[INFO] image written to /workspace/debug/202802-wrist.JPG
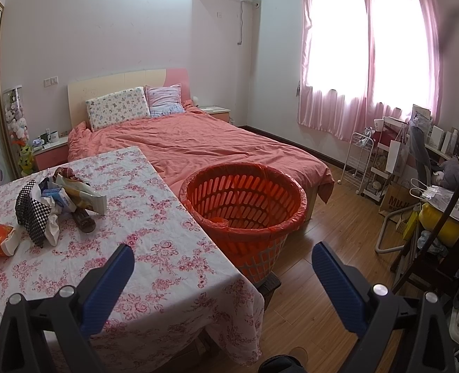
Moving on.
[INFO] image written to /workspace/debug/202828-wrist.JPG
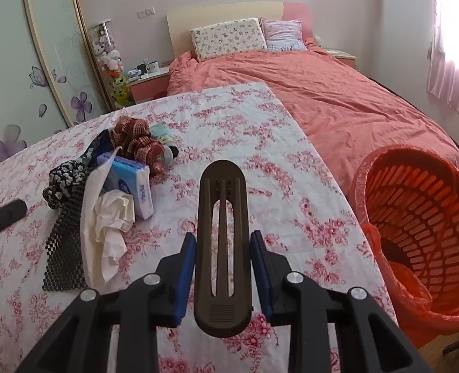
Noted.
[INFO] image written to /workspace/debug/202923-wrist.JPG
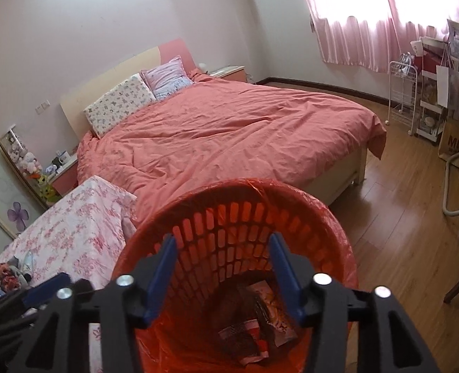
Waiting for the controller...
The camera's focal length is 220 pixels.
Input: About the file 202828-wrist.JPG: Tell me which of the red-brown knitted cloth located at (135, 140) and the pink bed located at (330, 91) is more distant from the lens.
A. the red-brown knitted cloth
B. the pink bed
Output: B
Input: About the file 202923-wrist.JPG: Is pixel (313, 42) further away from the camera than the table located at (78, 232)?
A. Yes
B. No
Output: A
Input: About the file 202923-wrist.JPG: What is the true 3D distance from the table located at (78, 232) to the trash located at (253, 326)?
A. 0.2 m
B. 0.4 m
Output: B
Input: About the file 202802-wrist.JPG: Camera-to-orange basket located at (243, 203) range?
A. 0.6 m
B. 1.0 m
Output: A
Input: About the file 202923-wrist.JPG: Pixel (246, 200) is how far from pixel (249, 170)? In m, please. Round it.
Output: 0.4 m
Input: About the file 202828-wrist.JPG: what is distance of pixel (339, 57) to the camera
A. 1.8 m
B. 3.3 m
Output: A
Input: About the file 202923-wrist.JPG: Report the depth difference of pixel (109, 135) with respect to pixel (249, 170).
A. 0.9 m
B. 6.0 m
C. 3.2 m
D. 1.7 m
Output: A
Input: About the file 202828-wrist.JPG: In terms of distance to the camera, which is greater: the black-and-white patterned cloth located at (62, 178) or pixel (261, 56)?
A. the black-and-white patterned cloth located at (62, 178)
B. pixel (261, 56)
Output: B
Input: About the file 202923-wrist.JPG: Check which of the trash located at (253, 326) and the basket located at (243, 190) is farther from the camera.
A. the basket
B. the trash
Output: B
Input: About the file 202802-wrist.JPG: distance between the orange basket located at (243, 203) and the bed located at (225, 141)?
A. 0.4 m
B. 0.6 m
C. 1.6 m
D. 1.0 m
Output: D
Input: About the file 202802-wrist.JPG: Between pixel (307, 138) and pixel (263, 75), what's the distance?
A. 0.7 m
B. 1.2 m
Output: B
